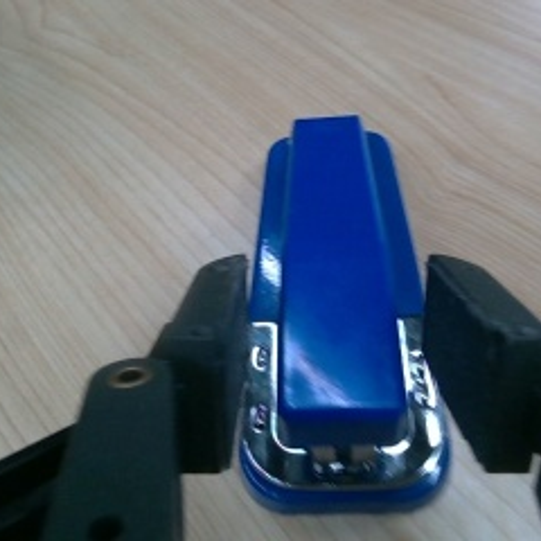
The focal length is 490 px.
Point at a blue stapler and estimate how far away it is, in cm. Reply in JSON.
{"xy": [341, 472], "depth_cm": 12.4}
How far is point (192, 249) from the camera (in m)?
0.18
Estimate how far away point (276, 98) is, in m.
0.23
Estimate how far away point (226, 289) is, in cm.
8.8
